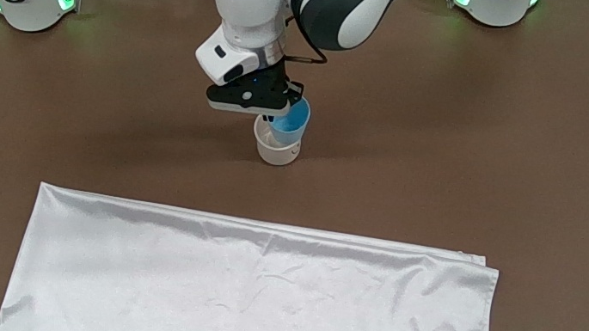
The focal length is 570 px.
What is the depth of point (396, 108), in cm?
119.0
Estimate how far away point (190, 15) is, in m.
1.266
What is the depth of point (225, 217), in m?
1.092
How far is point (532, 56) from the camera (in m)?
1.229
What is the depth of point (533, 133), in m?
1.159
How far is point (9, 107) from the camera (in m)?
1.214
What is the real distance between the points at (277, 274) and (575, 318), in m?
0.551
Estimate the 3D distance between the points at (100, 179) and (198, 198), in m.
0.207
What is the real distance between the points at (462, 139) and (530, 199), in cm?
17.7
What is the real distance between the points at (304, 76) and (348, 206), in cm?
31.0
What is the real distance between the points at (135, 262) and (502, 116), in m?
0.806
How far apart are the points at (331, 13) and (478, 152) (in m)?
0.625
